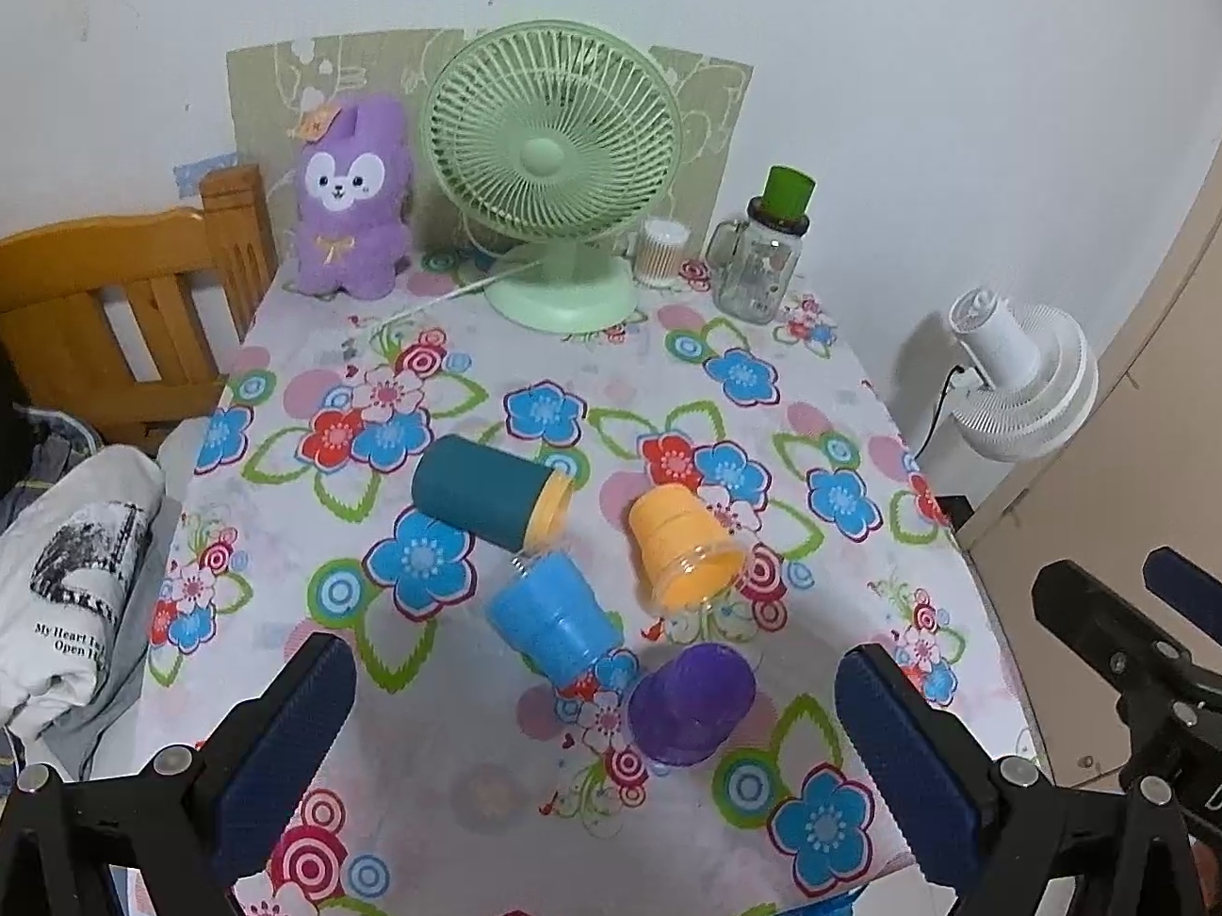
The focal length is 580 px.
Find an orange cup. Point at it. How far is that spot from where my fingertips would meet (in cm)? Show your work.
Where the fingertips would meet: pixel (589, 622), depth ≈ 13.1 cm
Orange cup: pixel (688, 553), depth ≈ 36.5 cm
Ahead = object depth − fingertip depth = 36.5 − 13.1 = 23.4 cm
Right of the fingertips ≈ 6.2 cm
Down from the fingertips ≈ 1.7 cm
Distance = √(ahead² + right² + down²) = √(23.4² + 6.2² + 1.7²) = 24.3 cm
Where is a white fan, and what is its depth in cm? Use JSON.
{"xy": [1038, 366], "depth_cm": 69.4}
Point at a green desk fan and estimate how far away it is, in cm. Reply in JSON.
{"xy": [551, 127], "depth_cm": 38.1}
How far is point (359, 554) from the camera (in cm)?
40.5
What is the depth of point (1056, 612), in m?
0.108
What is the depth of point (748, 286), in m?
0.621
